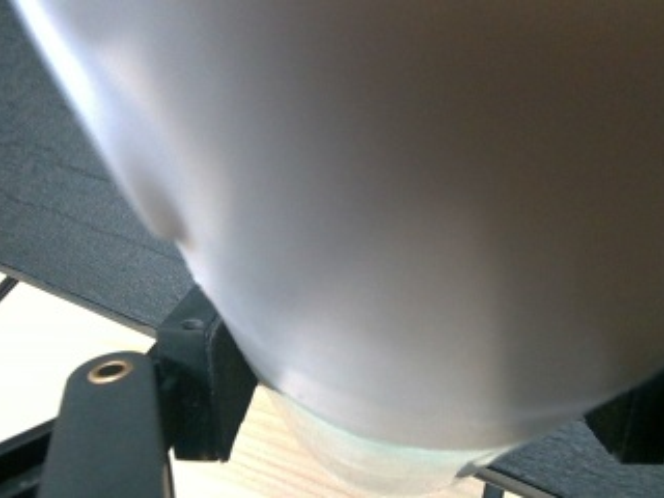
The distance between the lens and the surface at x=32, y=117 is 25 cm.
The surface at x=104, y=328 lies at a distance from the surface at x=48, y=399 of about 7 cm.
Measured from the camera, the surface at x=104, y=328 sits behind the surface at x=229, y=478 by 7 cm.
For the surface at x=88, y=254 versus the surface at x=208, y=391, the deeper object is the surface at x=88, y=254.
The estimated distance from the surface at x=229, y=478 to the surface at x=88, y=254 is 23 cm.
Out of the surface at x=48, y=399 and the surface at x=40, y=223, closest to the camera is the surface at x=40, y=223.
